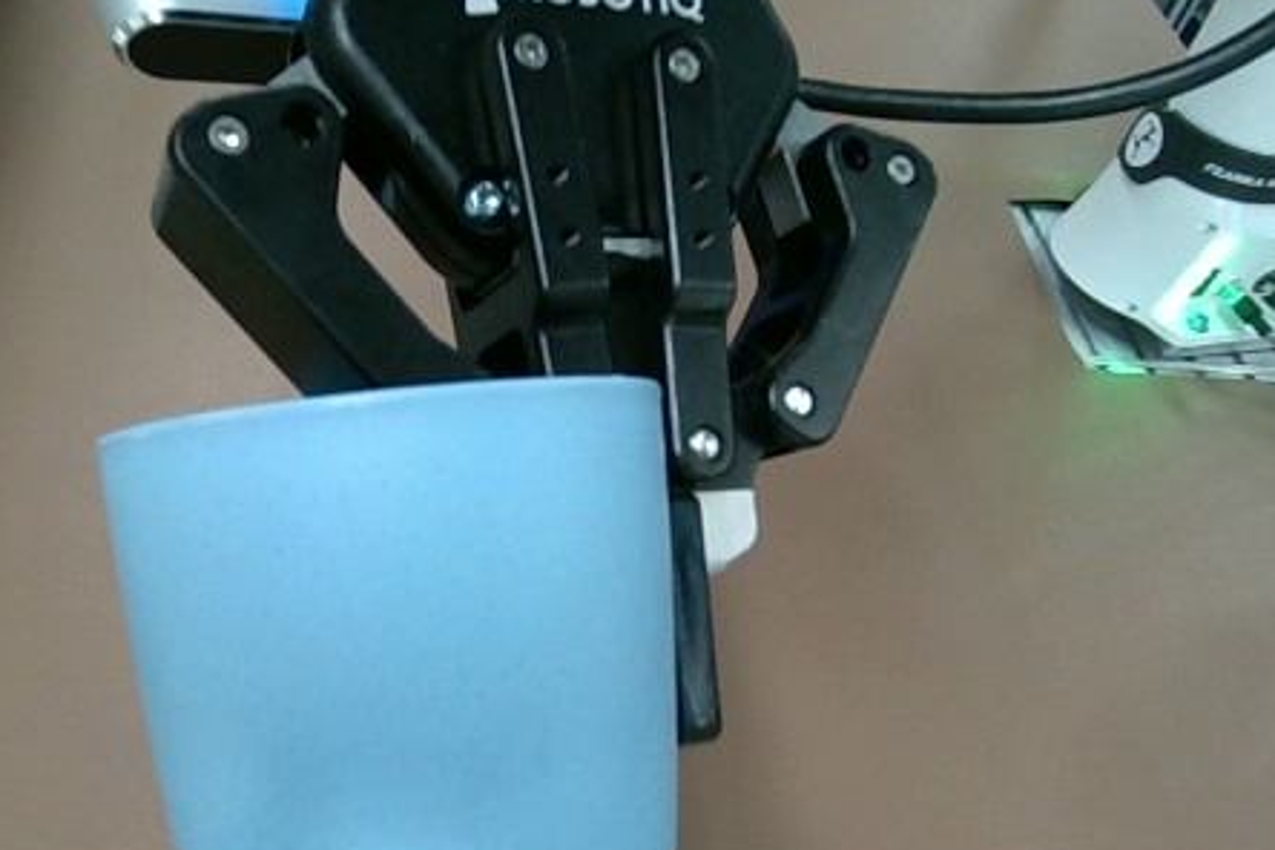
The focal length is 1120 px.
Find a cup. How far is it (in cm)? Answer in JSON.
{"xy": [403, 788], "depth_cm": 13.2}
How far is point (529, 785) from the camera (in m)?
0.135
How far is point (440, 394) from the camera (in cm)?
12.5
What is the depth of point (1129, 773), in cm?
62.2
